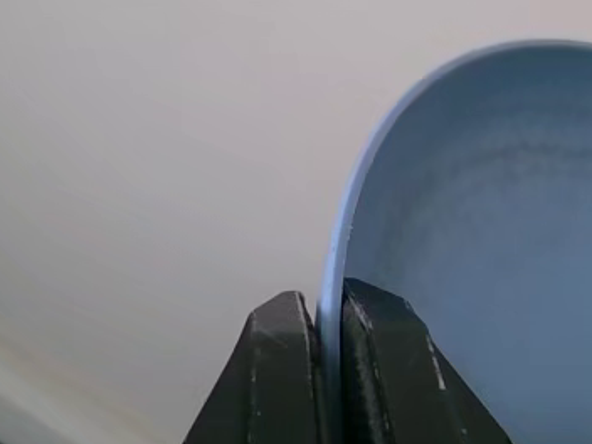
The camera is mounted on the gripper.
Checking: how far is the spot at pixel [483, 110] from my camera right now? As far as I can tell, the spot at pixel [483, 110] is 14.2 centimeters from the camera.
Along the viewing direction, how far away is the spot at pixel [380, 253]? The spot at pixel [380, 253] is at a depth of 12.2 centimeters.
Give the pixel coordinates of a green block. I can't tell, because I don't see any green block.
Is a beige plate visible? no
